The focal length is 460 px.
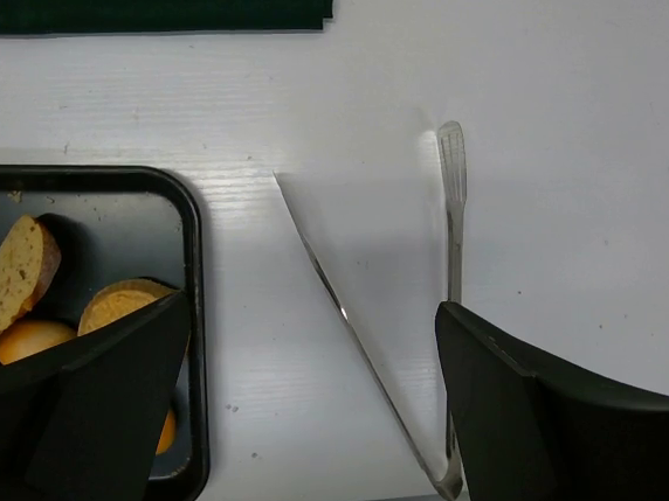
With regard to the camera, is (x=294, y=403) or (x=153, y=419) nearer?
(x=153, y=419)

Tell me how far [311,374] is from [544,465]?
269 millimetres

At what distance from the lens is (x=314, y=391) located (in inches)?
13.19

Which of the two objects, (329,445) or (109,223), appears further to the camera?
(329,445)

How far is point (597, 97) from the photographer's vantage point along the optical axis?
336mm

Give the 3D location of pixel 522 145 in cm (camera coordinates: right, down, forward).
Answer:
(13.5, -7.6, 33.3)

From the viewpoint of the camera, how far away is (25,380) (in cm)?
7.9

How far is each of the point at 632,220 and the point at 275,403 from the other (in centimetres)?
30.2

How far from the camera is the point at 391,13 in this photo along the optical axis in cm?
31.2

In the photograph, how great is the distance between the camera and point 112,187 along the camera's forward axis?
29.9 cm

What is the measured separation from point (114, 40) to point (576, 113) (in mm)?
322

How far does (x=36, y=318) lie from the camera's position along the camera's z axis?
30.5cm

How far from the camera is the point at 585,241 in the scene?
34.7 cm

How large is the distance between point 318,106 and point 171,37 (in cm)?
10.5

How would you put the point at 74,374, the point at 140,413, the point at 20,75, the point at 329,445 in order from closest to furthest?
the point at 74,374
the point at 140,413
the point at 20,75
the point at 329,445

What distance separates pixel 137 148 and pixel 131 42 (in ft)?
0.221

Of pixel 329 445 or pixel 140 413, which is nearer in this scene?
pixel 140 413

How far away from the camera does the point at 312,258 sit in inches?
12.70

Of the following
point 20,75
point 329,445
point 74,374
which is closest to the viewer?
point 74,374

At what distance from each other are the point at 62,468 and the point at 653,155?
16.03 inches

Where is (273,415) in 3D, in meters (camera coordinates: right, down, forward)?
(-0.045, 0.121, 0.333)

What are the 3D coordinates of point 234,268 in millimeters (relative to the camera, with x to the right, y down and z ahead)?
(-69, 12, 318)

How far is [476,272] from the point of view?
339 millimetres
